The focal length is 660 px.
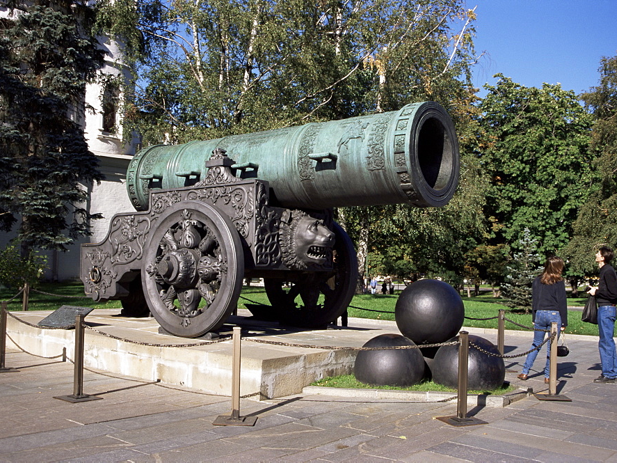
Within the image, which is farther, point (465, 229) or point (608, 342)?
point (465, 229)

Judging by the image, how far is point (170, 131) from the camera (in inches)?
812

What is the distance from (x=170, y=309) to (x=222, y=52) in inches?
609

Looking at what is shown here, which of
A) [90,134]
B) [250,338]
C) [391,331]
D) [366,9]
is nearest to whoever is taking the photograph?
[250,338]

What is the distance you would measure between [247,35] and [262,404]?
16785 mm

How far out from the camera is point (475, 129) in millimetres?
29609

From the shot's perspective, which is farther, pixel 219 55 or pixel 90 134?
pixel 90 134

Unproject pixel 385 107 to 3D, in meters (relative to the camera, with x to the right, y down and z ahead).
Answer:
(2.28, -3.69, 19.60)

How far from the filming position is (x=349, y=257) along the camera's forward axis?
8444 mm

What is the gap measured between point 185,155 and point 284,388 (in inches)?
139

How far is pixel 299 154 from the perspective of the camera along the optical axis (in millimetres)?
7117

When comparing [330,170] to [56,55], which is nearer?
[330,170]

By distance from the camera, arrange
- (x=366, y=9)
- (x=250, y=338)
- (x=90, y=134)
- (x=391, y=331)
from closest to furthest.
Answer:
(x=250, y=338)
(x=391, y=331)
(x=366, y=9)
(x=90, y=134)

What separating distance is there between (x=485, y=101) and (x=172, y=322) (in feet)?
91.8

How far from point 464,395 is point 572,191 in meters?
27.2

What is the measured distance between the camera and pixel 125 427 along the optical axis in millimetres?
4941

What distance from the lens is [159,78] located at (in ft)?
70.7

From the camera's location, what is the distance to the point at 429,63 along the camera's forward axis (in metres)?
20.1

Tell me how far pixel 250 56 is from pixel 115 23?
4562mm

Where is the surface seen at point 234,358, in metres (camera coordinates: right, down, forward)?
(-0.60, 1.02, 5.32)

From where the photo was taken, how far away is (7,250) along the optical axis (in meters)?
15.3

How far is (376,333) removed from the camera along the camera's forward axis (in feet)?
28.6

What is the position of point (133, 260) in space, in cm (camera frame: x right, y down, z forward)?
(-222, 37, 841)
